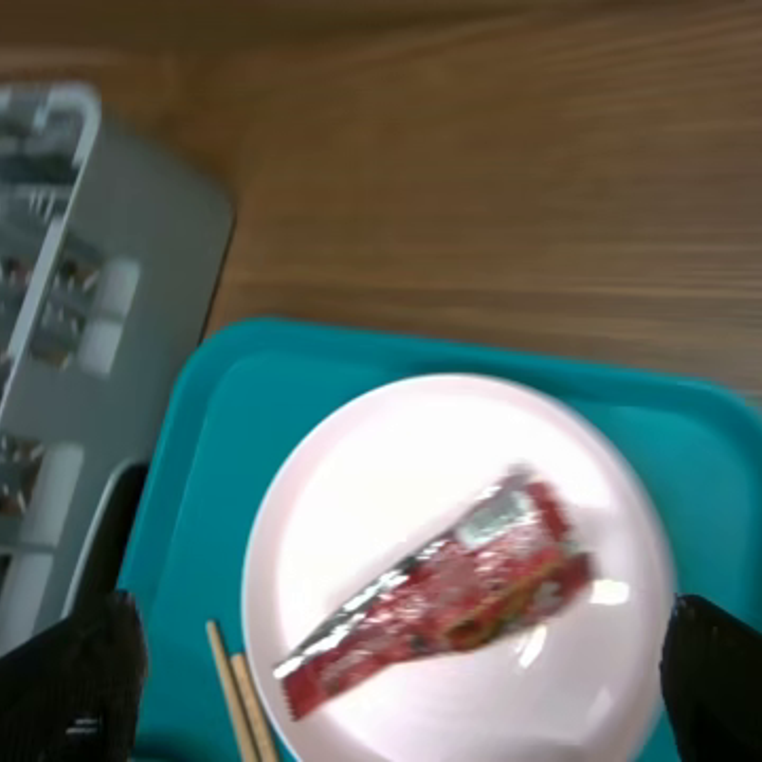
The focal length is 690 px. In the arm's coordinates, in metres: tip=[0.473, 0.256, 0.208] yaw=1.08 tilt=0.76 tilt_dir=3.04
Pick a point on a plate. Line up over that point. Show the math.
Plate: at (549, 697)
Going straight down, the gripper lands at: (568, 586)
Gap right in the image: about -0.012 m
Gap up in the image: about -0.044 m
Image right, in the arm's axes = (cos(yaw), sin(yaw)) = (cos(1.08), sin(1.08)) = (0.471, 0.882)
Image up, in the arm's axes = (-sin(yaw), cos(yaw)) = (-0.882, 0.471)
Move = gap right * image right + gap up * image up = -0.012 * (0.471, 0.882) + (-0.044) * (-0.882, 0.471) = (0.033, -0.031) m
Goal = tip + move = (0.473, 0.256) + (0.033, -0.031) = (0.506, 0.225) m
Distance to move = sqrt(0.033^2 + (-0.031)^2) = 0.045 m
Lined up before the move (within 0.02 m)? 0.045 >= 0.02, so no
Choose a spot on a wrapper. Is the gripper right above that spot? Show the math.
Wrapper: at (502, 568)
Going straight down, the gripper lands at: (568, 586)
Gap right in the image: about -0.023 m
Gap up in the image: about 0.007 m
Image right, in the arm's axes = (cos(yaw), sin(yaw)) = (cos(1.08), sin(1.08)) = (0.471, 0.882)
Image up, in the arm's axes = (-sin(yaw), cos(yaw)) = (-0.882, 0.471)
Move = gap right * image right + gap up * image up = -0.023 * (0.471, 0.882) + 0.007 * (-0.882, 0.471) = (-0.017, -0.017) m
Goal = tip + move = (0.473, 0.256) + (-0.017, -0.017) = (0.456, 0.239) m
Distance to move = sqrt((-0.017)^2 + (-0.017)^2) = 0.024 m
Lined up (within 0.02 m)? 0.024 >= 0.02, so no
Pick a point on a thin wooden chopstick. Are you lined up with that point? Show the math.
Thin wooden chopstick: at (248, 691)
Going straight down, the gripper lands at: (568, 586)
Gap right in the image: about -0.151 m
Gap up in the image: about -0.050 m
Image right, in the arm's axes = (cos(yaw), sin(yaw)) = (cos(1.08), sin(1.08)) = (0.471, 0.882)
Image up, in the arm's axes = (-sin(yaw), cos(yaw)) = (-0.882, 0.471)
Move = gap right * image right + gap up * image up = -0.151 * (0.471, 0.882) + (-0.050) * (-0.882, 0.471) = (-0.027, -0.157) m
Goal = tip + move = (0.473, 0.256) + (-0.027, -0.157) = (0.446, 0.099) m
Distance to move = sqrt((-0.027)^2 + (-0.157)^2) = 0.159 m
Lined up (within 0.02 m)? 0.159 >= 0.02, so no
